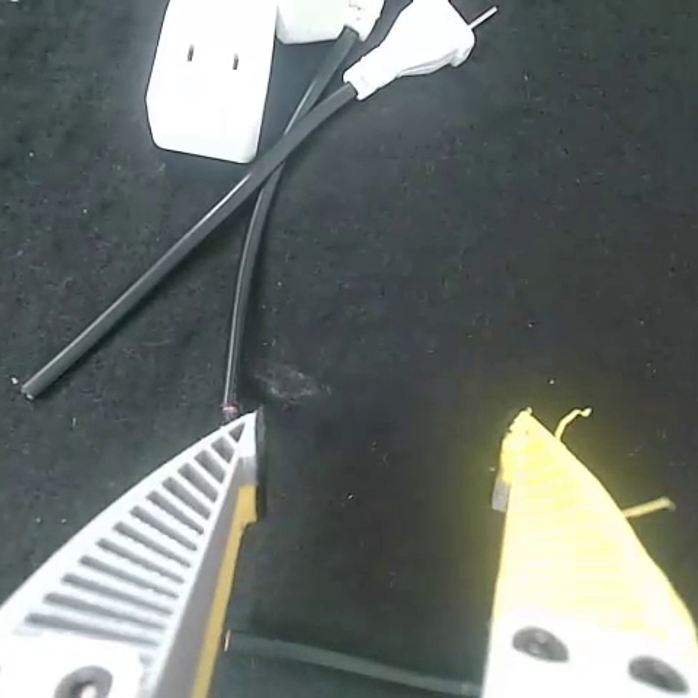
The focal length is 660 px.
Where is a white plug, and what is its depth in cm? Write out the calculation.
Position in the image: (208, 80)
Endpoints: (154, 64), (267, 83)
Size in the image = √((267 - 154)² + (83 - 64)²) = 115 px
Physical size ≈ 2.9 cm
Depth = focal length · physical size / size in the image = 660 · 2.9 / 115 = 16.6 cm
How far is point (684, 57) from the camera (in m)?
0.228
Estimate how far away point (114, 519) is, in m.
0.097
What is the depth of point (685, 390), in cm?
19.7
